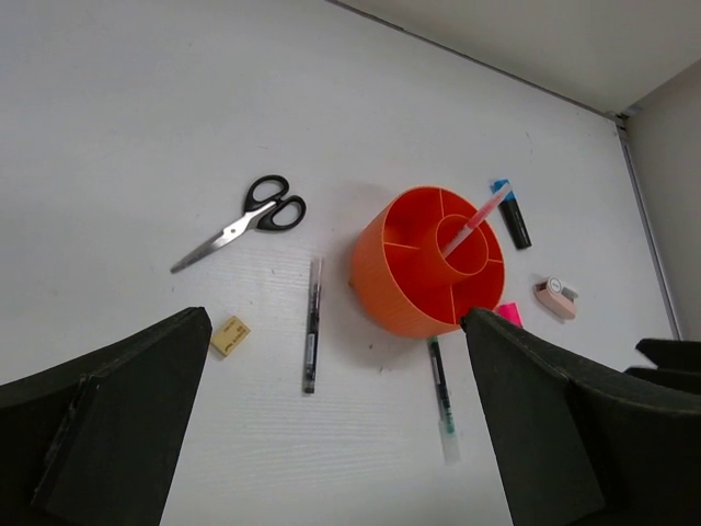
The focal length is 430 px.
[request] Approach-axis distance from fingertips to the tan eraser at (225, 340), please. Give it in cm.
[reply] 11.4 cm.
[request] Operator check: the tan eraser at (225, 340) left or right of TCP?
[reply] Left.
